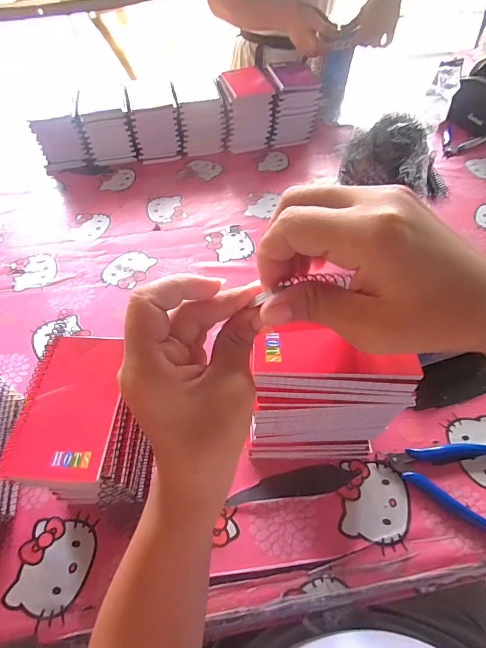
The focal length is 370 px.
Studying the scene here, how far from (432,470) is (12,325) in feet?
1.85

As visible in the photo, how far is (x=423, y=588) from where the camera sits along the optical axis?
38.9 cm

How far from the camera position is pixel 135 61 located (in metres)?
1.44

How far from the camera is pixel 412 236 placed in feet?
0.48

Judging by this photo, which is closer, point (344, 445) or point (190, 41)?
point (344, 445)

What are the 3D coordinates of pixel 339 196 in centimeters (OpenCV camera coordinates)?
(4.2, -5.6, 16.4)

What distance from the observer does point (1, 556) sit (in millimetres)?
342

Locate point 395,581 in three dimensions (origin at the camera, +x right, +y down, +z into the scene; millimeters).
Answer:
(138, 234, 335)

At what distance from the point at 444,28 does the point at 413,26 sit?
13.7 centimetres

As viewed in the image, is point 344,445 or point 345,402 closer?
point 345,402

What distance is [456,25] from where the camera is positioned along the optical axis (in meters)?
1.60

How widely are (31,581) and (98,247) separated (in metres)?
0.47

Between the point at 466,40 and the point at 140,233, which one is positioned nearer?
the point at 140,233

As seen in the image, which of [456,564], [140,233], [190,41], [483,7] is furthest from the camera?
[483,7]

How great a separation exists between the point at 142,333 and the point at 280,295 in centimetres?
6.9

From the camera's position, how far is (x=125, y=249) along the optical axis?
613 mm

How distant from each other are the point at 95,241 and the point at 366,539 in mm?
580

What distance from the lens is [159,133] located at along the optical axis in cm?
73.7

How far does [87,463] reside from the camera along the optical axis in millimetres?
285

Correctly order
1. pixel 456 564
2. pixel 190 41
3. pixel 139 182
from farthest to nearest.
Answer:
pixel 190 41 > pixel 139 182 > pixel 456 564

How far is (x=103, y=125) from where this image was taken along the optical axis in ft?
2.34

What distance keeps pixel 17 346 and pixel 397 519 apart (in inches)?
19.92

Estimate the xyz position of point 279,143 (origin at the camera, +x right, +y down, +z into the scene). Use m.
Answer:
(0.078, -0.392, 0.808)
